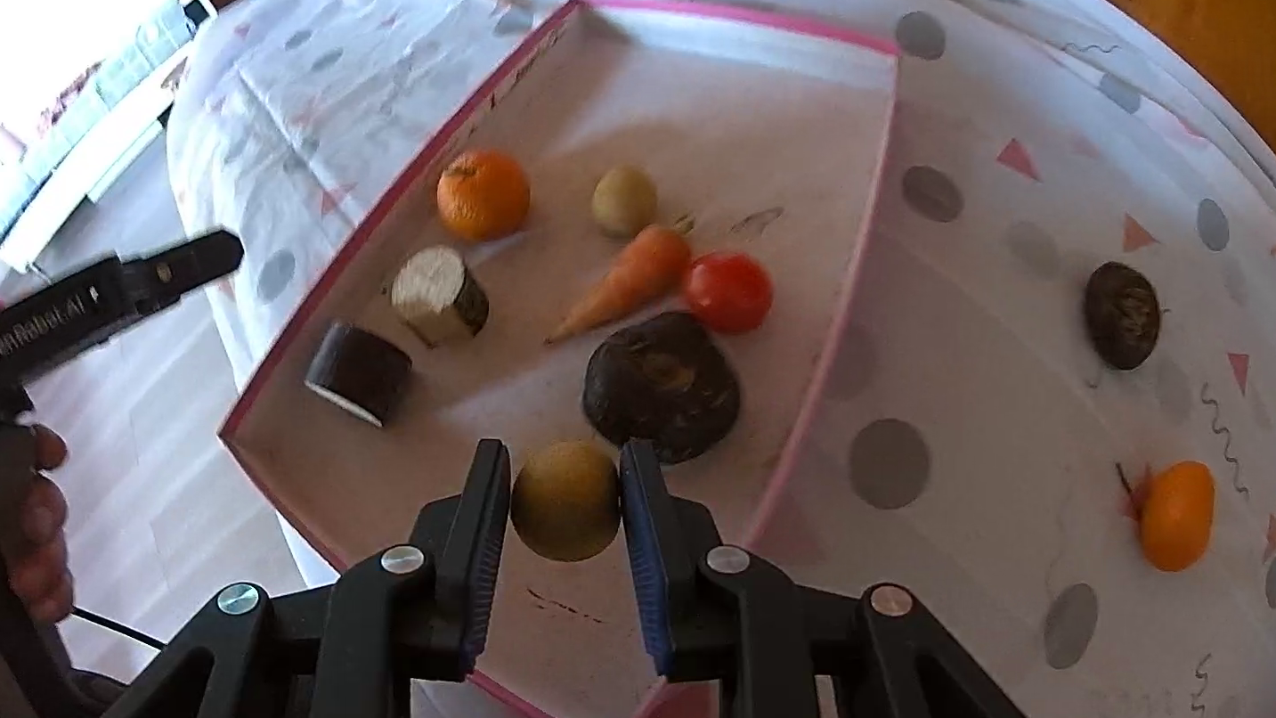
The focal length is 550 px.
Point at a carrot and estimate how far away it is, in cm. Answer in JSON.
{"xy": [625, 281], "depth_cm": 19.1}
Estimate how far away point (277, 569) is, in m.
0.730
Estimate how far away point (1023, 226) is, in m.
0.175
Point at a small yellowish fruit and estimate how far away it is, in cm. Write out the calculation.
Pixel: (625, 200)
Endpoints: (595, 222), (652, 183)
Apparent size = √((652 - 595)² + (222 - 183)²) = 69 px
True size ≈ 2.7 cm
Depth = focal length · true size / apparent size = 550 · 2.7 / 69 = 21.5 cm
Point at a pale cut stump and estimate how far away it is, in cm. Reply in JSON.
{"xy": [440, 296], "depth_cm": 19.5}
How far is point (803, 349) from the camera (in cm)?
17.5
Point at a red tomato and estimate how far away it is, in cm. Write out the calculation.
Pixel: (727, 291)
Endpoints: (683, 293), (774, 293)
Apparent size = 774 - 683 = 91 px
True size ≈ 3.0 cm
Depth = focal length · true size / apparent size = 550 · 3.0 / 91 = 18.1 cm
